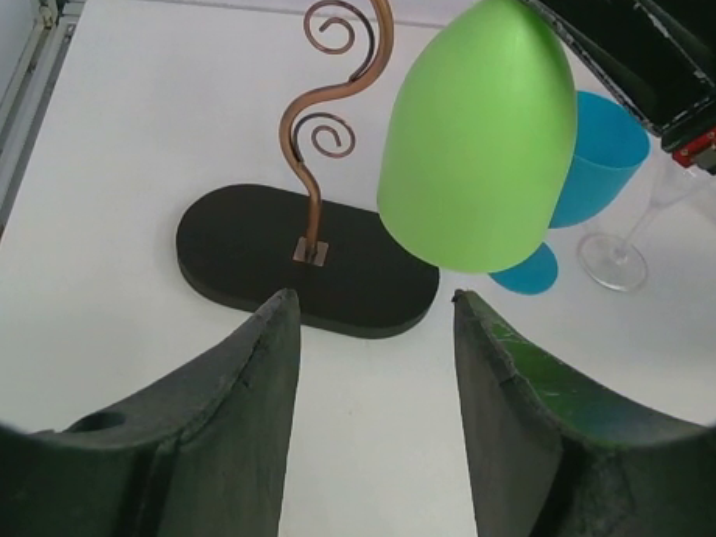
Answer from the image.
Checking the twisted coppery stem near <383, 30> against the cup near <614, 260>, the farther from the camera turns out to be the cup.
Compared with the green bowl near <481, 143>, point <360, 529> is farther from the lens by nineteen centimetres.
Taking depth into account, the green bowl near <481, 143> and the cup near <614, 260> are forty-two centimetres apart.
